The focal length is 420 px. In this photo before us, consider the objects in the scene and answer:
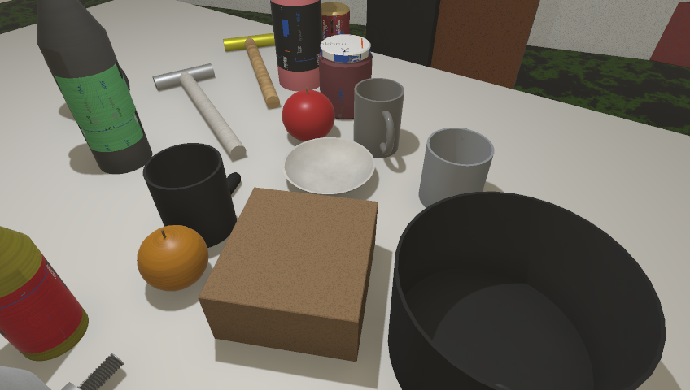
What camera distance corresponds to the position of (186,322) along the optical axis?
425 millimetres

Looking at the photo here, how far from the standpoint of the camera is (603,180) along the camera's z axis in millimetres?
594

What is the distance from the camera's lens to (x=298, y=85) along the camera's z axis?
78.0 cm

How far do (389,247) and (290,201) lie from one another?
13.5cm

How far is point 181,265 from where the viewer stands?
16.43 inches

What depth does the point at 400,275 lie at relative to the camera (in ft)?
1.300

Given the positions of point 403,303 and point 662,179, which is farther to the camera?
point 662,179

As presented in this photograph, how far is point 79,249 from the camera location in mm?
498

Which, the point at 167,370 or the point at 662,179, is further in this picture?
the point at 662,179

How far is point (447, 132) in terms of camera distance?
542 mm

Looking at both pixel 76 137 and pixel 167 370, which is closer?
pixel 167 370

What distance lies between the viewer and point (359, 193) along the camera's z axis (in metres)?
0.573

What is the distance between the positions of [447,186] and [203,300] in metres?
0.305

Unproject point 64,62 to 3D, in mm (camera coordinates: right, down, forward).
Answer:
(-330, -156, 490)

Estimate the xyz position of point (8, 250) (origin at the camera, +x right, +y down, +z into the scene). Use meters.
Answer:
(-0.267, 0.044, 0.330)

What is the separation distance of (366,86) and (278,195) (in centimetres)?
25.1
